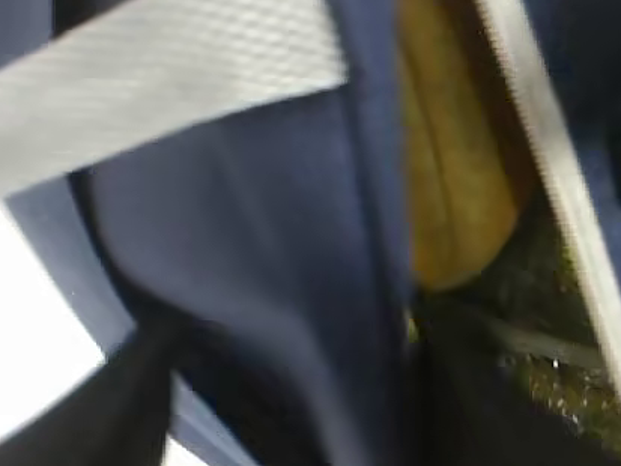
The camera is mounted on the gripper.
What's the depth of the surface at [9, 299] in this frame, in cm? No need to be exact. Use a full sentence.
Relative to the camera, the surface at [9, 299] sits at a depth of 27 cm.
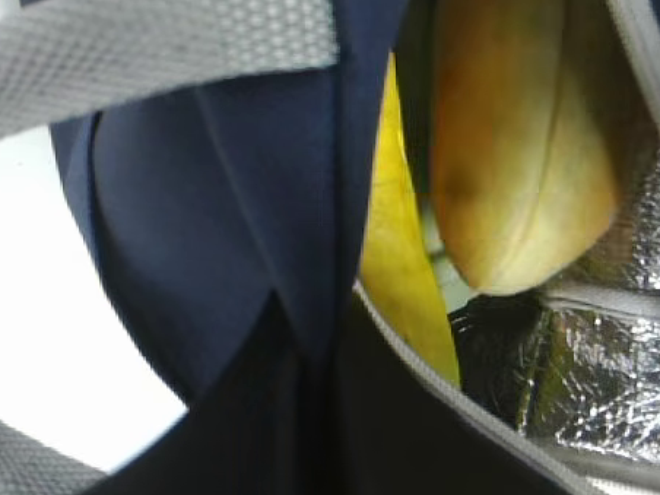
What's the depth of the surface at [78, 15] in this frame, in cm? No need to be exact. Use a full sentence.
Relative to the camera, the surface at [78, 15] sits at a depth of 9 cm.
